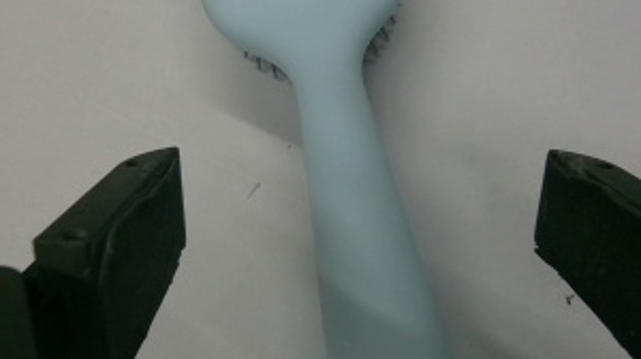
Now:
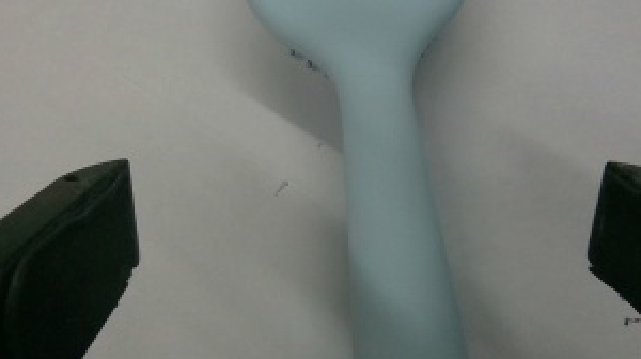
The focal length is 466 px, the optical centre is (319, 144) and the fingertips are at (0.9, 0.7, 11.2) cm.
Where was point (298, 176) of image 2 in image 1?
[269, 177]
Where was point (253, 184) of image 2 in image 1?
[227, 189]
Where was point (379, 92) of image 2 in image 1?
[329, 79]
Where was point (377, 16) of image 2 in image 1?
[321, 11]
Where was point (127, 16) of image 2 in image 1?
[108, 55]
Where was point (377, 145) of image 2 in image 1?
[330, 126]
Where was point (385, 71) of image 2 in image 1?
[334, 60]
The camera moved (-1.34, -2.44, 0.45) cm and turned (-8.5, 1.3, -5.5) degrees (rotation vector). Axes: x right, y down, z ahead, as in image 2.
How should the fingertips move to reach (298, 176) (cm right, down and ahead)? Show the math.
Same point in image 1: (269, 177)
Lens distortion: small
With the camera's turn undone = (269, 177) rotated by (8.5, -1.3, 5.5) degrees = (259, 102)
Disparity in y = 102 - 176 = -74 px
Pixels from centre = 102 - 144 = -42 px
Depth = (focal length * move down - pixels from centre * move ahead) / disparity = (466 * (-2.44) - (-42) * 0.45) / (-74) = (-1137.04 - (-18.9)) / (-74) = -1118.14 / (-74) = 15.1 cm
Right of the camera = (x - centre x) * depth / focal length = (298 - 319) * 15.1 / 466 = -0.7 cm
Down from the camera = (y - centre y) * depth / focal length = (176 - 144) * 15.1 / 466 = 1.0 cm
From the fingertips = (right, down, depth) - fingertips = (-0.7, 1.0, 15.1) - (0.9, 0.7, 11.2) = (-1.6, 0.3, 3.9) cm
Would the fingertips close on that exact spot? no
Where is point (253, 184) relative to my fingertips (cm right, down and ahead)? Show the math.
Same point in image 1: (227, 189)
Lens distortion: small
With the camera's turn undone = (227, 189) rotated by (8.5, -1.3, 5.5) degrees = (216, 110)
Disparity in y = 110 - 184 = -74 px
Pixels from centre = 110 - 144 = -34 px
Depth = (focal length * move down - pixels from centre * move ahead) / disparity = (466 * (-2.44) - (-34) * 0.45) / (-74) = (-1137.04 - (-15.3)) / (-74) = -1121.74 / (-74) = 15.2 cm
Right of the camera = (x - centre x) * depth / focal length = (253 - 319) * 15.2 / 466 = -2.2 cm
Down from the camera = (y - centre y) * depth / focal length = (184 - 144) * 15.2 / 466 = 1.3 cm
From the fingertips = (right, down, depth) - fingertips = (-2.2, 1.3, 15.2) - (0.9, 0.7, 11.2) = (-3.1, 0.6, 4.0) cm
Would the fingertips close on that exact spot? no
